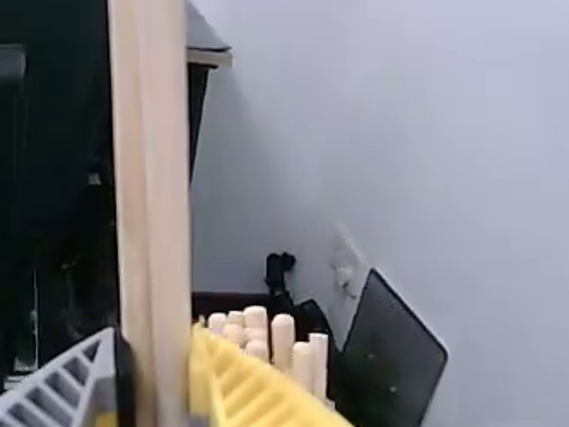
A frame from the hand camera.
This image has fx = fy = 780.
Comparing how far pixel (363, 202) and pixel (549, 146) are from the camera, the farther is pixel (363, 202).
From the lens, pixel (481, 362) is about 1.08m away.
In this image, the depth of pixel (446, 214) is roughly 1.13m.
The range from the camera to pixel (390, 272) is 1.26m.
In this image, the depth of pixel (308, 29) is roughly 1.42m.
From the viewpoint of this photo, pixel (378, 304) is 1.32m away.
